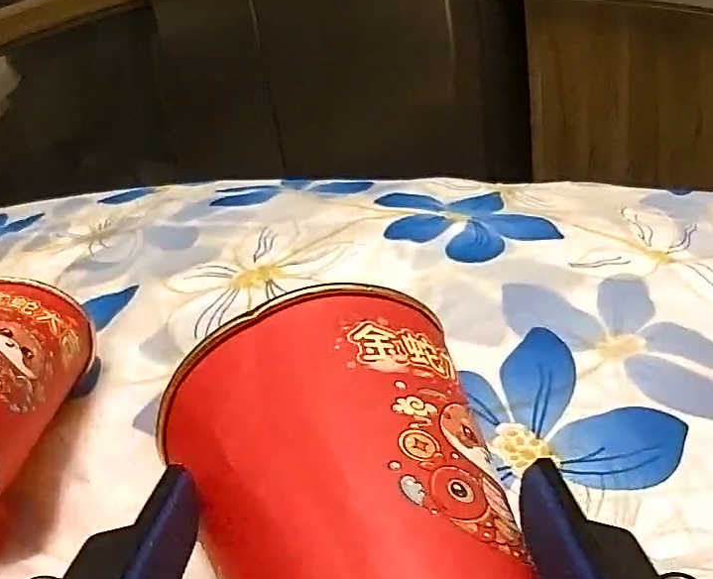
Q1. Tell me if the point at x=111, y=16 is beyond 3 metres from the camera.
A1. No

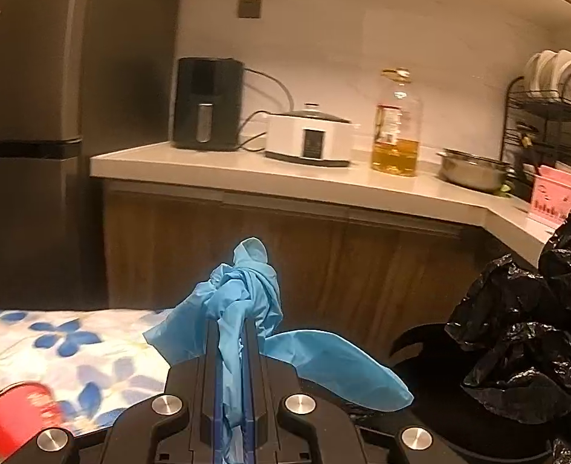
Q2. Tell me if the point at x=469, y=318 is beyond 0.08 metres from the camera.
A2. Yes

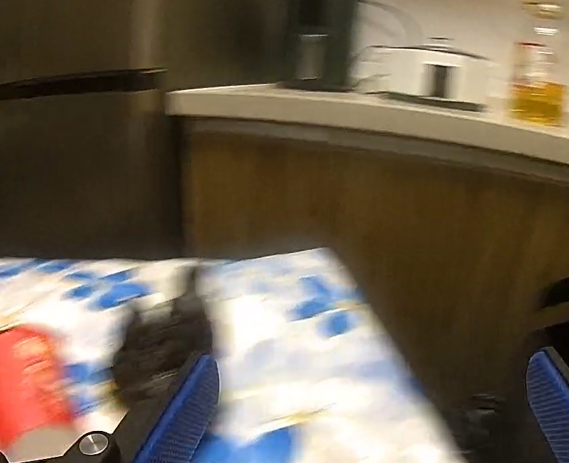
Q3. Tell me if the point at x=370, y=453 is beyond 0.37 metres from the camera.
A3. No

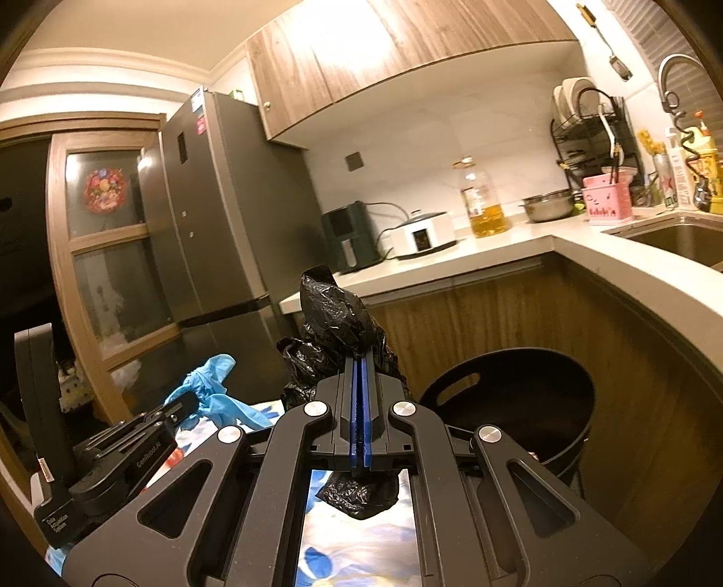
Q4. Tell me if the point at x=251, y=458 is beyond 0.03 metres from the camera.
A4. Yes

